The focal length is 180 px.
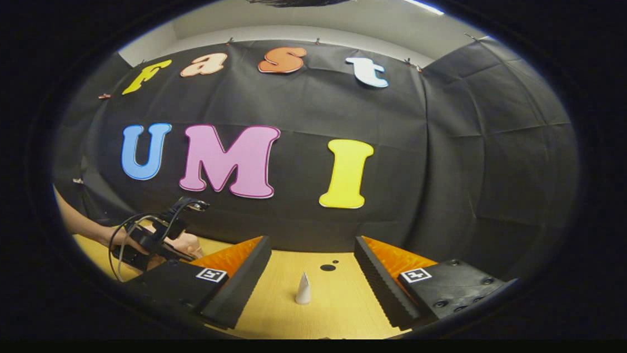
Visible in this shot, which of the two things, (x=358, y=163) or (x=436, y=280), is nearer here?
(x=436, y=280)

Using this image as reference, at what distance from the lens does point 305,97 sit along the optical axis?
60.8 cm

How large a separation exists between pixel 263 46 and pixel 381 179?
2.893 feet

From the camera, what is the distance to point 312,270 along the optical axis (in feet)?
1.798

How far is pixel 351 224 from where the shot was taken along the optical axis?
2.054 feet

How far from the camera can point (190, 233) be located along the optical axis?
1.932 feet

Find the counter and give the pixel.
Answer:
[340,308]

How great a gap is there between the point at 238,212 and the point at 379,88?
32.41 inches

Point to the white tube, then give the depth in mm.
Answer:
[303,290], 353 mm

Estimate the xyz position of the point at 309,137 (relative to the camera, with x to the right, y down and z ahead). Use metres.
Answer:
(-0.014, -0.153, 0.596)

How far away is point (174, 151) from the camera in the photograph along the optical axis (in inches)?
20.56

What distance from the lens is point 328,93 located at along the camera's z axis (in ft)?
2.042

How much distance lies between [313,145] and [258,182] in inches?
9.22

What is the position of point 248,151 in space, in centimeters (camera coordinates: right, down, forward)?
(-22.1, -9.7, 56.4)

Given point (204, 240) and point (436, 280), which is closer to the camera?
point (436, 280)

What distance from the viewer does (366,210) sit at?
2.060ft

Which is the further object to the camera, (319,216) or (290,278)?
(319,216)

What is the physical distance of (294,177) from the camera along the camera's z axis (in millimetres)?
588

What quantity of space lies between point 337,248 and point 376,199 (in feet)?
0.870

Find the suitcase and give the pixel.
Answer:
(184,243)
